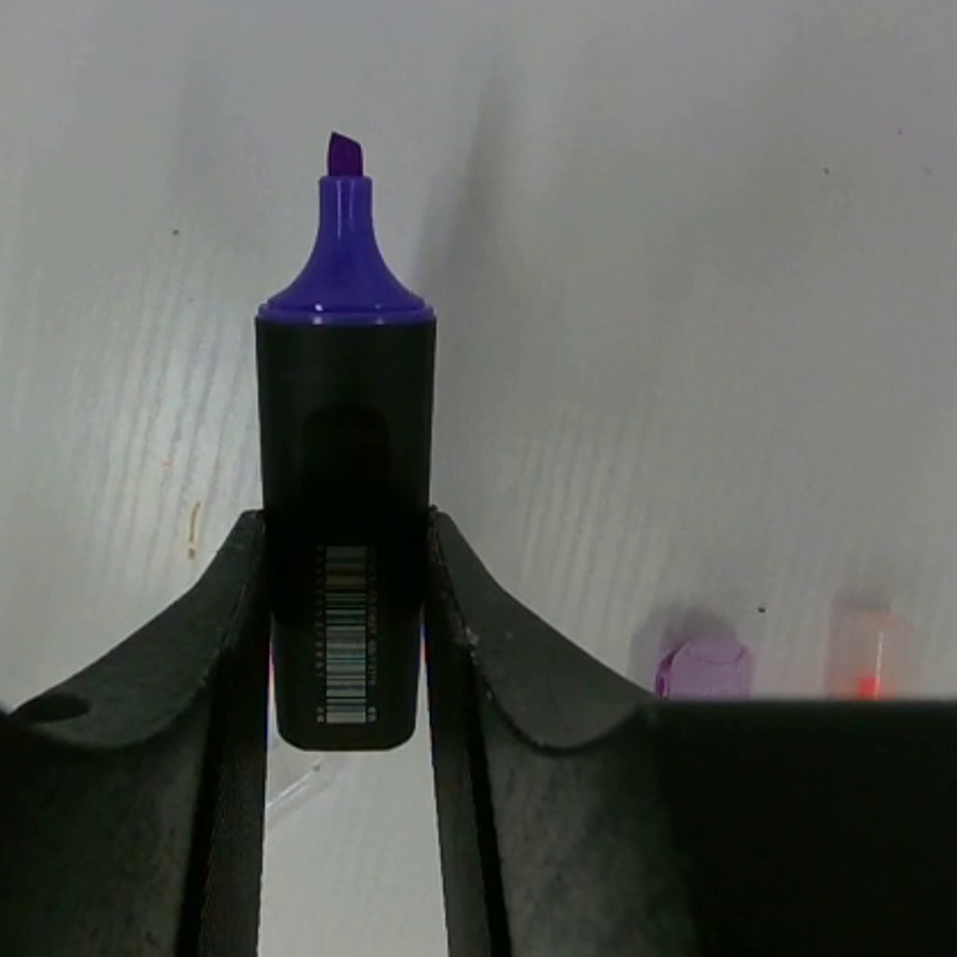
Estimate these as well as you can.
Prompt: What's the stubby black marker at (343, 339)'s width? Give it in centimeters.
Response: Roughly 2.6 cm.

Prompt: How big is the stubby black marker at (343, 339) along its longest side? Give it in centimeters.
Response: Roughly 9.7 cm.

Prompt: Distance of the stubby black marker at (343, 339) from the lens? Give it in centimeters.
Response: Roughly 12.9 cm.

